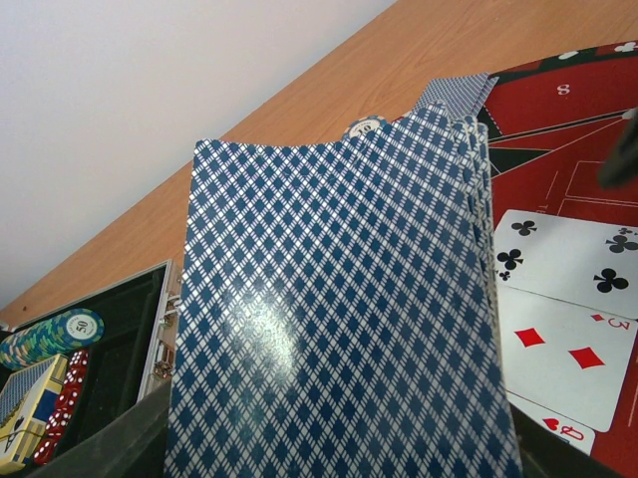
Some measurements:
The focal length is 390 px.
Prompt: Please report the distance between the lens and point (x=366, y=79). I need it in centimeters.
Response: About 50.0 centimeters from the camera.

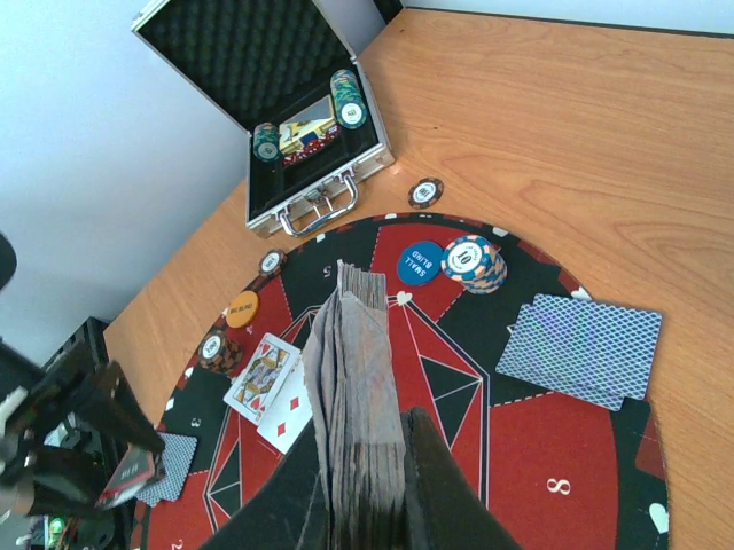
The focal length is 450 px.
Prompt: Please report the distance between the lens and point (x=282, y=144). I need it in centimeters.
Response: About 63.9 centimeters from the camera.

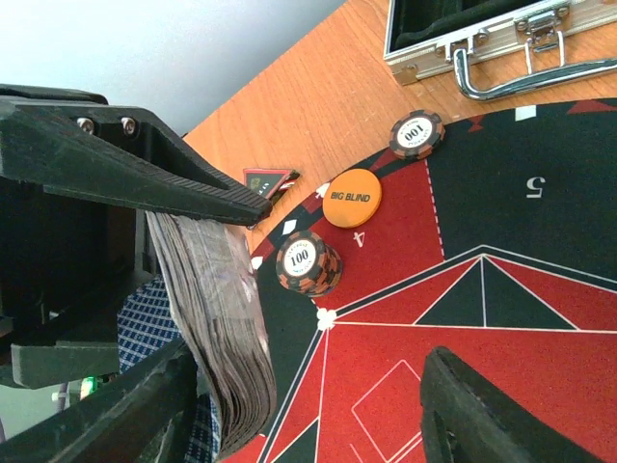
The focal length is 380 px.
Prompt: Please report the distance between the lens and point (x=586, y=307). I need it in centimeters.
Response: About 18.4 centimeters from the camera.

